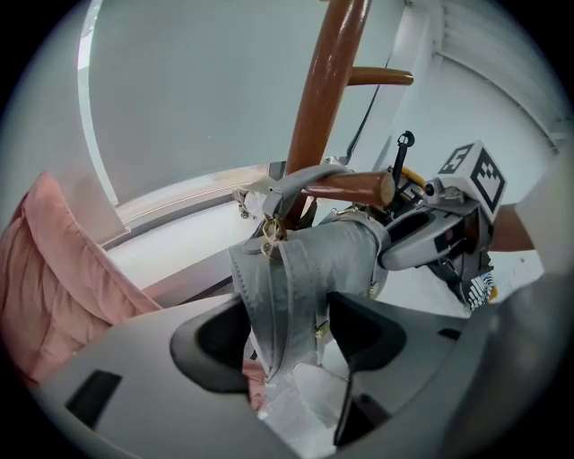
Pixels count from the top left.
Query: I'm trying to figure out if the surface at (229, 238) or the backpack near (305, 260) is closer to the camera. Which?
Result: the backpack near (305, 260)
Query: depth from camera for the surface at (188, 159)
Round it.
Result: about 39 centimetres
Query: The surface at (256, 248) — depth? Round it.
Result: about 11 centimetres
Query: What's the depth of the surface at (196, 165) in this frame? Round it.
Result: about 42 centimetres
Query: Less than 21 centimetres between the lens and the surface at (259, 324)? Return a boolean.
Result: true
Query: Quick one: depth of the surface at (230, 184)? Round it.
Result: about 80 centimetres
